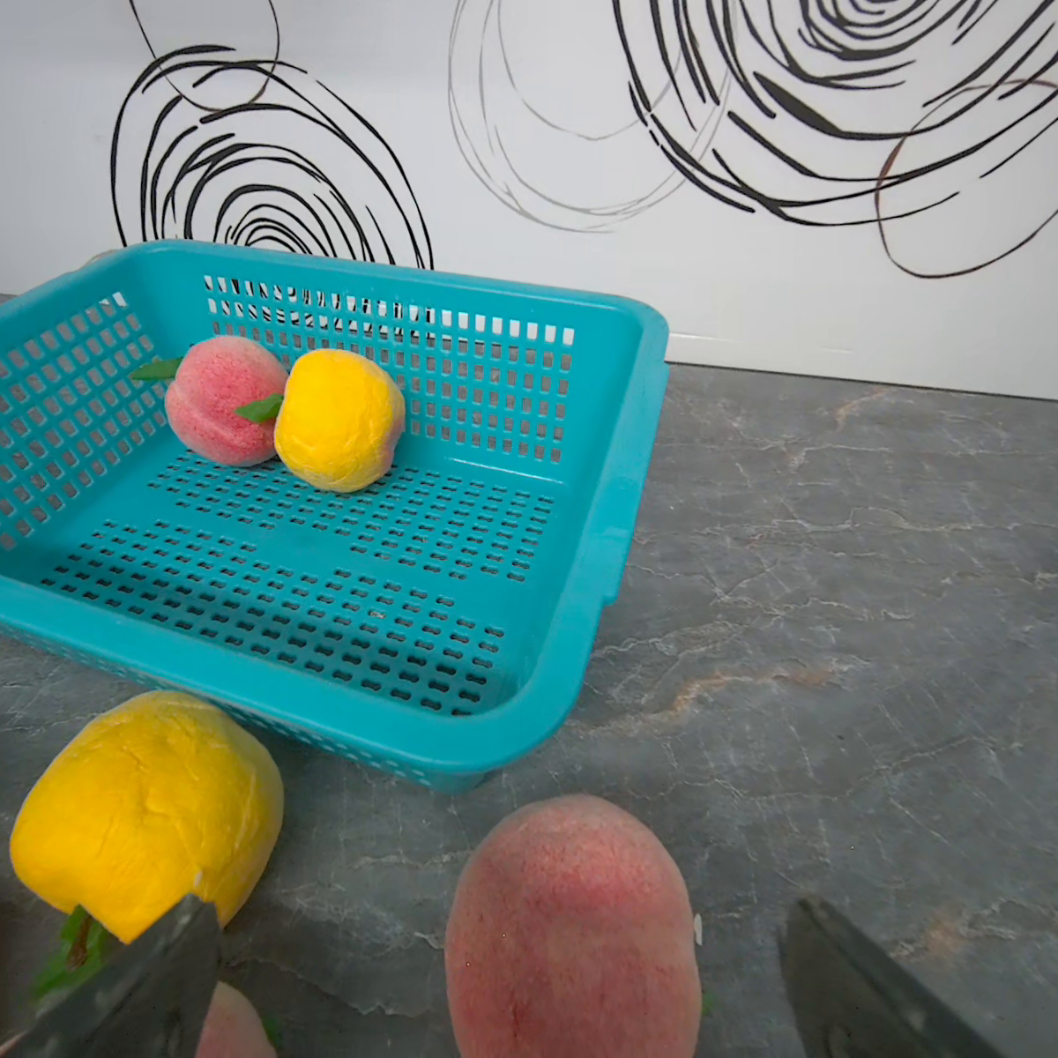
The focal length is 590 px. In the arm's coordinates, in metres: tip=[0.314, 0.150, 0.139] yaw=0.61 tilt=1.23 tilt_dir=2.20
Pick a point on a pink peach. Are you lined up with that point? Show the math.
Pink peach: at (570, 924)
Where the gripper would land, going straight down: (536, 965)
Gap right in the image ≈ 0.009 m
Gap up in the image ≈ 0.008 m
Image right, in the arm's axes = (cos(yaw), sin(yaw)) = (cos(0.61), sin(0.61)) = (0.820, 0.573)
Image up, in the arm's axes = (-sin(yaw), cos(yaw)) = (-0.573, 0.820)
Move = gap right × image right + gap up × image up = 0.009 × (0.820, 0.573) + 0.008 × (-0.573, 0.820) = (0.003, 0.012) m
Goal = tip + move = (0.314, 0.150) + (0.003, 0.012) = (0.317, 0.162) m
Distance to move = √(0.003² + 0.012²) = 0.012 m
Lined up (within 0.02 m)? 0.012 < 0.02, so yes
